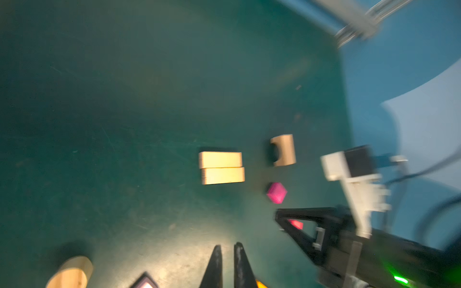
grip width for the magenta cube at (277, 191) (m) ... 0.04
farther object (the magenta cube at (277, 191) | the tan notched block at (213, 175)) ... magenta cube
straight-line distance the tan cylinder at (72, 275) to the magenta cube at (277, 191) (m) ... 0.31
